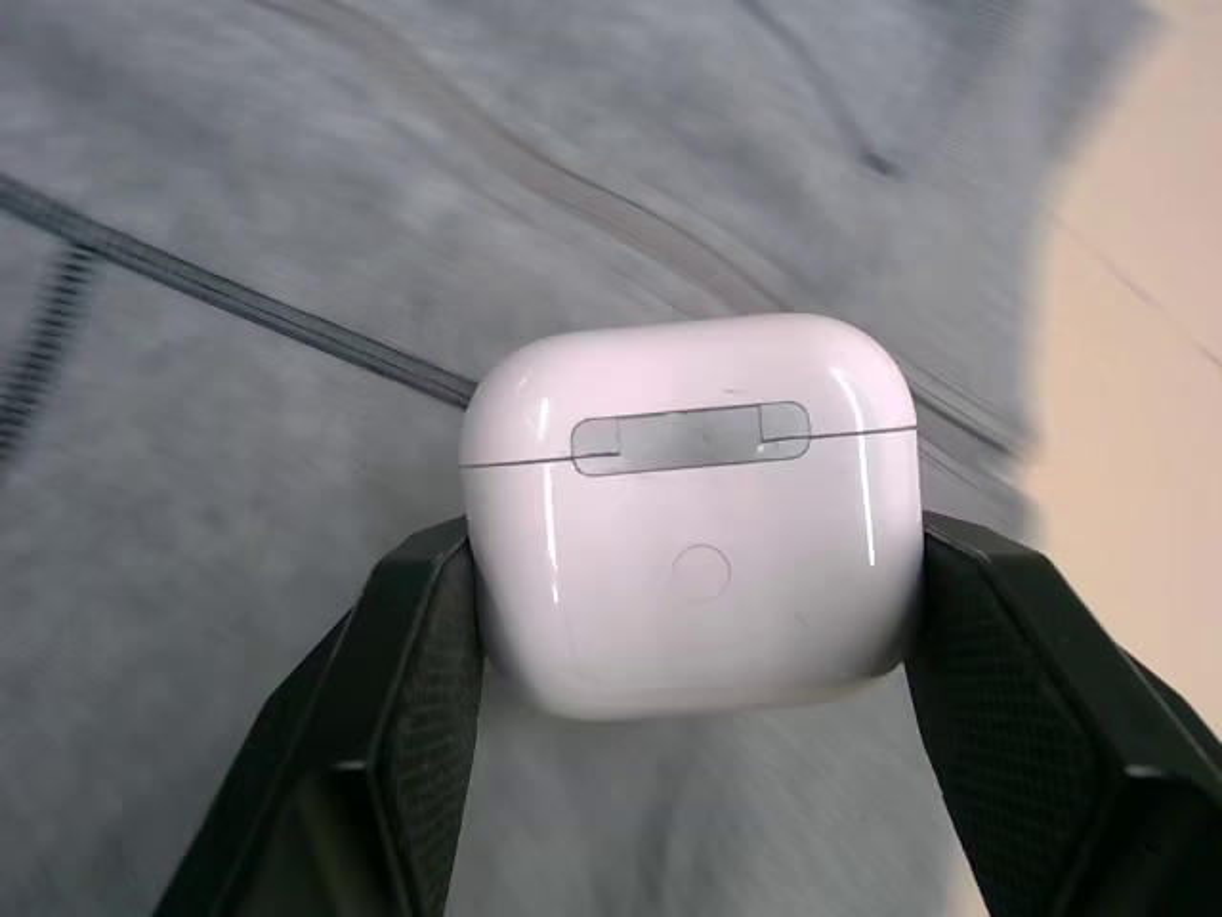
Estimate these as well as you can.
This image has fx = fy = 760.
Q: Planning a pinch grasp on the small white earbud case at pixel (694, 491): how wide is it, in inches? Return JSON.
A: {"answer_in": 2.0}
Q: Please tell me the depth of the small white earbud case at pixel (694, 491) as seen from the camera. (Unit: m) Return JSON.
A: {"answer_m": 0.083}
